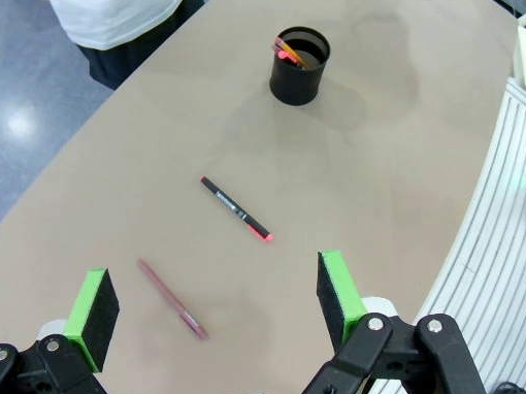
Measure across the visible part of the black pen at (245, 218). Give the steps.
Physical size: about 13.5 cm
Endpoints: (201, 179), (271, 241)
Size in pixels = sqrt((271 - 201)^2 + (241 - 179)^2) = 94 px
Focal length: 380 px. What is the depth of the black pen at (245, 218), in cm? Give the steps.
Depth = focal length * physical size / size in pixels = 380 * 13.5 / 94 = 54.6 cm
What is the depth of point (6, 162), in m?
1.648
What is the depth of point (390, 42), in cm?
63.7
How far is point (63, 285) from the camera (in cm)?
50.8
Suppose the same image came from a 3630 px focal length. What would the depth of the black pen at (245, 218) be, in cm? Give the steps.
Depth = focal length * physical size / size in pixels = 3630 * 13.5 / 94 = 521.3 cm
